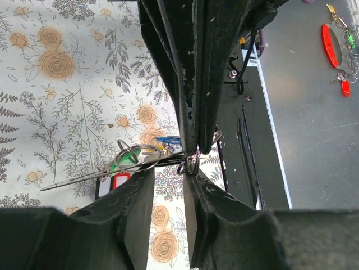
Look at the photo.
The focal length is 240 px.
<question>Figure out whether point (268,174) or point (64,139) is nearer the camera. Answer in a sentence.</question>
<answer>Point (64,139) is the nearer one.</answer>
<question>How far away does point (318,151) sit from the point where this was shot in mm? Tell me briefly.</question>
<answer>Around 497mm.</answer>
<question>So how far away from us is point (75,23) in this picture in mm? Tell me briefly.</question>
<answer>352mm, roughly.</answer>
